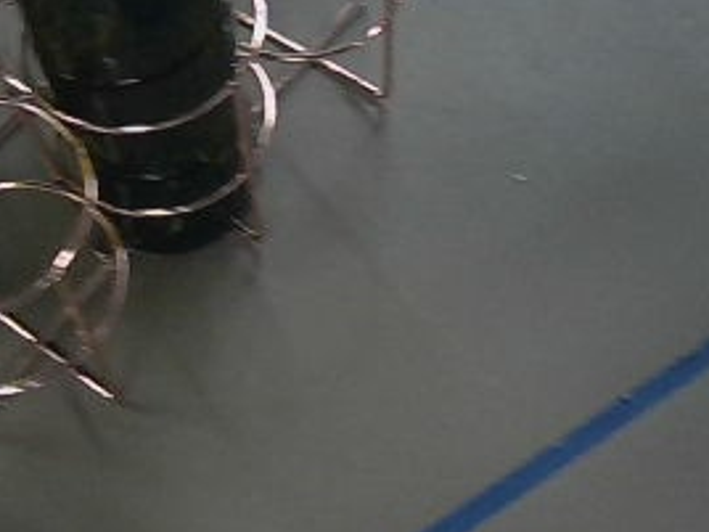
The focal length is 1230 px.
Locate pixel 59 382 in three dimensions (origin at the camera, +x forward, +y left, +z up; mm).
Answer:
(478, 116, -46)

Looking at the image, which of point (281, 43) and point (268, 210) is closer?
point (268, 210)

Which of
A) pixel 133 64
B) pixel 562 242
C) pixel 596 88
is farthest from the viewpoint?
pixel 596 88

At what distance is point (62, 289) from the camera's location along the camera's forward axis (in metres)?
0.492

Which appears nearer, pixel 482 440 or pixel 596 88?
pixel 482 440

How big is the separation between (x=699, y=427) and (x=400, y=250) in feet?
0.431

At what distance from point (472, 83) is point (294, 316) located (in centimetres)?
13.5

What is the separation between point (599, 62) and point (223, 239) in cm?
18.4

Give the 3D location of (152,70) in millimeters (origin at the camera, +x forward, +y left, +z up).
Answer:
(403, 67, 65)

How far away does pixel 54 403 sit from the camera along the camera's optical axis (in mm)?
474

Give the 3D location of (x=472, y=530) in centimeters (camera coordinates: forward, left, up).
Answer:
(45.4, -4.2, -9.5)

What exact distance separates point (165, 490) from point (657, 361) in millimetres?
194

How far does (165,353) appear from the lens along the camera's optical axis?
1.588ft

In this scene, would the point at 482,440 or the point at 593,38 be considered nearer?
the point at 482,440

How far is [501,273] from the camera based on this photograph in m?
0.500

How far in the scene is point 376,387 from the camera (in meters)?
0.478

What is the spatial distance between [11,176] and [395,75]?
0.174 m

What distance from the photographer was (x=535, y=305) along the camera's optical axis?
49.4 centimetres

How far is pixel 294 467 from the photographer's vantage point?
0.463 metres

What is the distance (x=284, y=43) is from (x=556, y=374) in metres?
0.192

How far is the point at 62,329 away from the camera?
487 millimetres

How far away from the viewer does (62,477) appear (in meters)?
0.461

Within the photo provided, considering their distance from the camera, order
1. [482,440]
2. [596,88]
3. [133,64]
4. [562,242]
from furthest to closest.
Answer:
1. [596,88]
2. [562,242]
3. [482,440]
4. [133,64]
